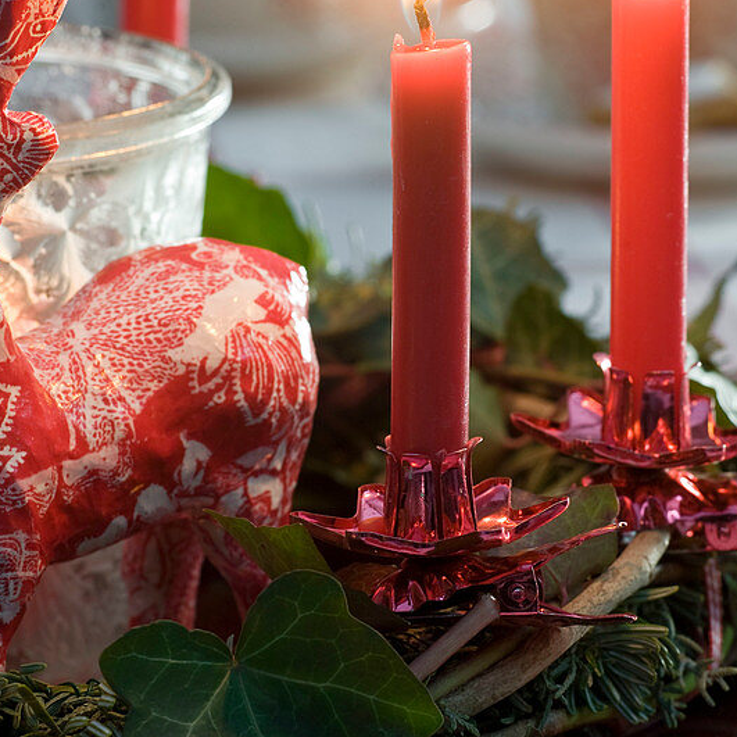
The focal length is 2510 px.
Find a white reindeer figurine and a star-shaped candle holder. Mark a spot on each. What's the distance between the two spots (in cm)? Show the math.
White reindeer figurine: pixel (50, 393), depth ≈ 40.6 cm
Star-shaped candle holder: pixel (449, 540), depth ≈ 39.8 cm
Difference in the image plane ≈ 6.8 cm
Depth difference = 40.6 - 39.8 = 0.8 cm
Total distance = √(difference in the image plane² + depth difference²) = √(6.8² + 0.8²) = 6.8 cm
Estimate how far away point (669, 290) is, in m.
0.44
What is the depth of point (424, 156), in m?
0.39
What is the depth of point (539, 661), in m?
0.40
